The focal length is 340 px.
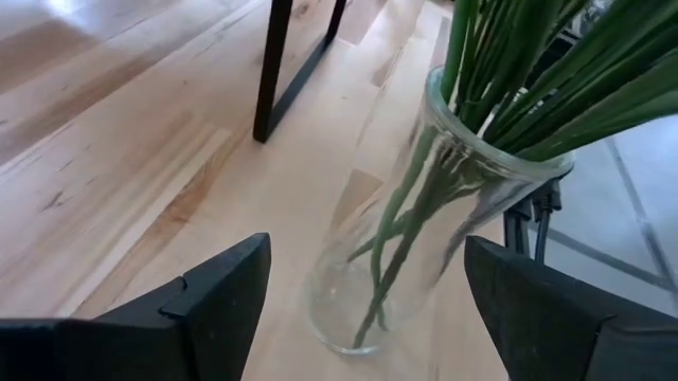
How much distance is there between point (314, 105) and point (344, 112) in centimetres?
2.9

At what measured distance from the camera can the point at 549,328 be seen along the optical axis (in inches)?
2.76

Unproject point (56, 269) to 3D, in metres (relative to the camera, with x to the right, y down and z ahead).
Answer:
(-0.141, 0.038, 0.167)

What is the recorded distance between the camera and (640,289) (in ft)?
4.639

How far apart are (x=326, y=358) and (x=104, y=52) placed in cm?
28.2

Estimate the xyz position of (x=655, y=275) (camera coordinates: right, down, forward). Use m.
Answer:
(1.382, 0.364, 1.496)

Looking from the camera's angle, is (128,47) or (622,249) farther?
(622,249)

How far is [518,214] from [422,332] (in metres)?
0.150

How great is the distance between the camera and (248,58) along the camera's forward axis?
12.61 inches

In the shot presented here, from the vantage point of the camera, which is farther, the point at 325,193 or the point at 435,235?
the point at 325,193

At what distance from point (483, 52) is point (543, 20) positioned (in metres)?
0.012

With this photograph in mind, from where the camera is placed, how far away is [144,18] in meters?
0.311

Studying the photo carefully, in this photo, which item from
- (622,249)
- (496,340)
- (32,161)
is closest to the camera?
(496,340)

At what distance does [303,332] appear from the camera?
0.185m

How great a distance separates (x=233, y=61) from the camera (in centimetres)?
31.1

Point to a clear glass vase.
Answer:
(424, 223)

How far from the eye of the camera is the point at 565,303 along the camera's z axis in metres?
0.066

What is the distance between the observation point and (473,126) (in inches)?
3.31
